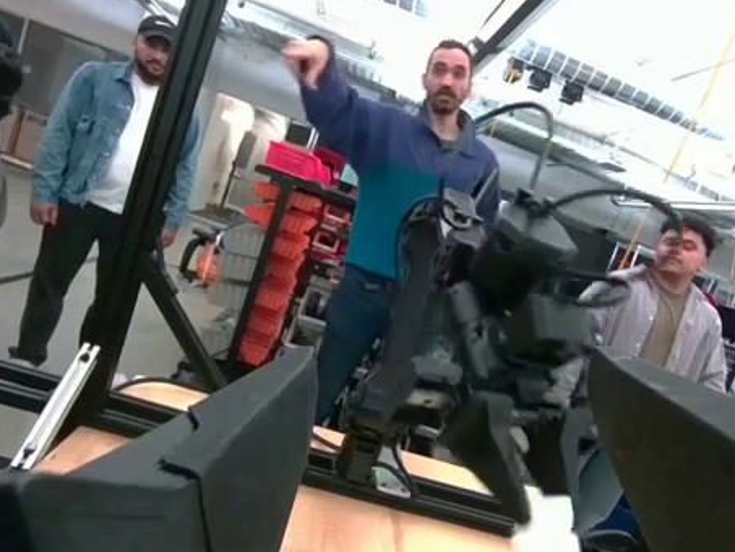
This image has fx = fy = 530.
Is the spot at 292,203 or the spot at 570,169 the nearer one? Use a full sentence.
Checking the spot at 292,203 against the spot at 570,169, the one with less depth is the spot at 292,203.
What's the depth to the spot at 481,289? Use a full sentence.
The z-distance from the camera to the spot at 481,289 is 42cm.
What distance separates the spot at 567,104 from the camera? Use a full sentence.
The spot at 567,104 lies at roughly 456cm from the camera.
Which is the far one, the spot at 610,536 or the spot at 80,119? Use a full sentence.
Of the spot at 610,536 and the spot at 80,119, the camera is farther from the spot at 80,119.
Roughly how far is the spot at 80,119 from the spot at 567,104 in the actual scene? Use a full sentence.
Between the spot at 80,119 and the spot at 567,104, the distance is 397cm.
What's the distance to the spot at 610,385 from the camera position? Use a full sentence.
From where the picture was taken, the spot at 610,385 is about 9cm away.
